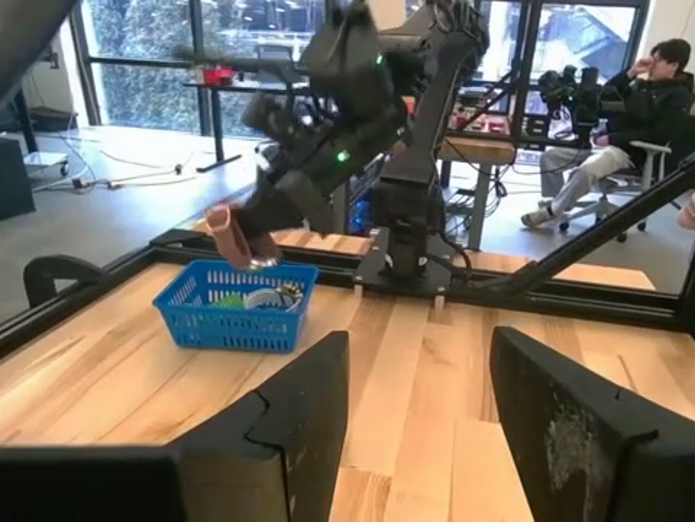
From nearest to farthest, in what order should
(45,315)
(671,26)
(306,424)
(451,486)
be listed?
(306,424)
(451,486)
(45,315)
(671,26)

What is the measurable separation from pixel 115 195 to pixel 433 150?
12.436ft

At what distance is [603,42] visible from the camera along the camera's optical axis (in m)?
3.457

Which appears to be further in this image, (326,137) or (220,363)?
(220,363)

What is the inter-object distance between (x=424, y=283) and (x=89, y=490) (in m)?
0.584

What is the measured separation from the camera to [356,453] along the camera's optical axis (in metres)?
0.375

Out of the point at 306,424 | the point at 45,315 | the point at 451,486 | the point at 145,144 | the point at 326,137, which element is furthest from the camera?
the point at 145,144

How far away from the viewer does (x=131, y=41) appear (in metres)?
4.678

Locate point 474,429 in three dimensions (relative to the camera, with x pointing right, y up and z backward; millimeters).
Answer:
(110, -147, -398)

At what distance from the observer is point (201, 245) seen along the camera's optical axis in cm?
73.6

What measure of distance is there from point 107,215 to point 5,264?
0.823 m

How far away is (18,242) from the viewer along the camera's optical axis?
2901 millimetres

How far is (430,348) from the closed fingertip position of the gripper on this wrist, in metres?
0.416

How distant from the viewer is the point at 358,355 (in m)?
0.498

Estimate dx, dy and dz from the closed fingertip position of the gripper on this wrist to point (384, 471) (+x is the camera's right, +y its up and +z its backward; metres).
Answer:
(0.011, -0.143, -0.250)

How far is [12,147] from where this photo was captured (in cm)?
320.2

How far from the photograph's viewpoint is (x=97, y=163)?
4.471 metres

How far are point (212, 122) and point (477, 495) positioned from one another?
4.984 m

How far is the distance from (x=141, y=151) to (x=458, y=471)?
5.089 meters

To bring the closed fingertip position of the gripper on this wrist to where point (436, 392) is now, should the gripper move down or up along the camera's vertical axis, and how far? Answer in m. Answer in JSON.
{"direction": "down", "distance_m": 0.105}

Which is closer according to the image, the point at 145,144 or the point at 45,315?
the point at 45,315

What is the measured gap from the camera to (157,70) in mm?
4742

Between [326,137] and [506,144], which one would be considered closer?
[326,137]

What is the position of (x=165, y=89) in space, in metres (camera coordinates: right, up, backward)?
(-1.795, 1.705, -4.800)

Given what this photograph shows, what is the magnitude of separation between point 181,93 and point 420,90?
4890mm

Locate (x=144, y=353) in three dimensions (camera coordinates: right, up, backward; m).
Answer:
(-0.209, -0.095, -0.499)

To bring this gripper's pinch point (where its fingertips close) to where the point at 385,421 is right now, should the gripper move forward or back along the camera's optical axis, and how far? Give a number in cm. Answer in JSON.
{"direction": "forward", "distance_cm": 30.0}
